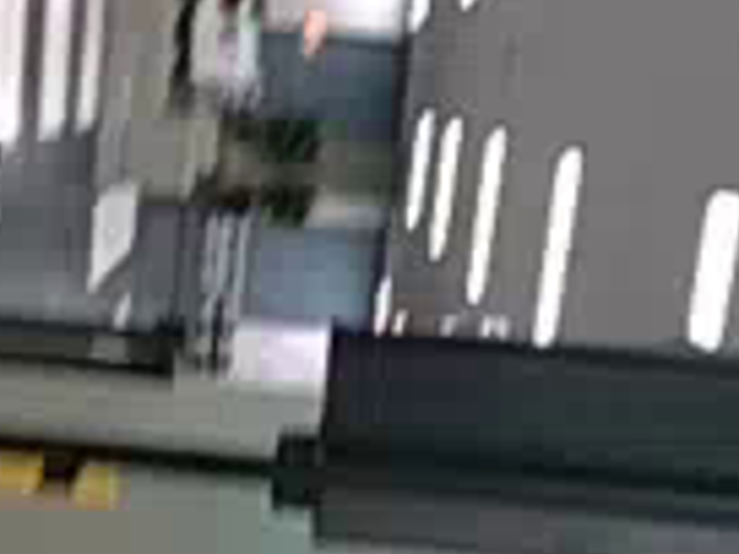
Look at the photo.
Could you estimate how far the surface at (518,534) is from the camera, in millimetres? 1681 mm
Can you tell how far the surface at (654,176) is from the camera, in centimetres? 510.2 cm
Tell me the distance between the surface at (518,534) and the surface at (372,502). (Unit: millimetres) 220 mm
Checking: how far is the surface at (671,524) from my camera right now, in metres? 1.640 m
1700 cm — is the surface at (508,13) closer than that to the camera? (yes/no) Yes
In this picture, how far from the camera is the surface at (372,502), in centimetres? 162.2 cm
